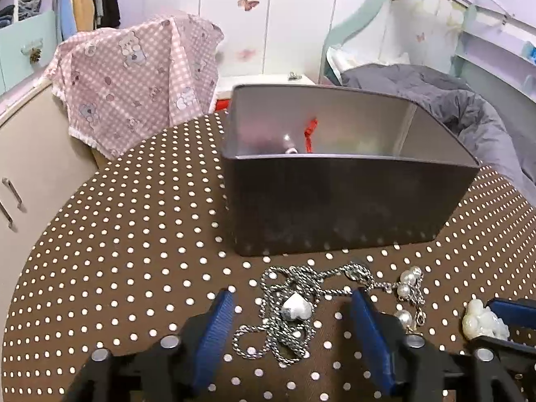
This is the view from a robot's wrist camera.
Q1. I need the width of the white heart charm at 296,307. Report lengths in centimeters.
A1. 1.5 cm

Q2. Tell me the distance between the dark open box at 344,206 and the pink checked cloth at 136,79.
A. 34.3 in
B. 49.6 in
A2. A

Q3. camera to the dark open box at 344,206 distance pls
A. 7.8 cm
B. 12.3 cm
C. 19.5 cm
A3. B

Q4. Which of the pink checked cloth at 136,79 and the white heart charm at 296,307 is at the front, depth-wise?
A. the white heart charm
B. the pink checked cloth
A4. A

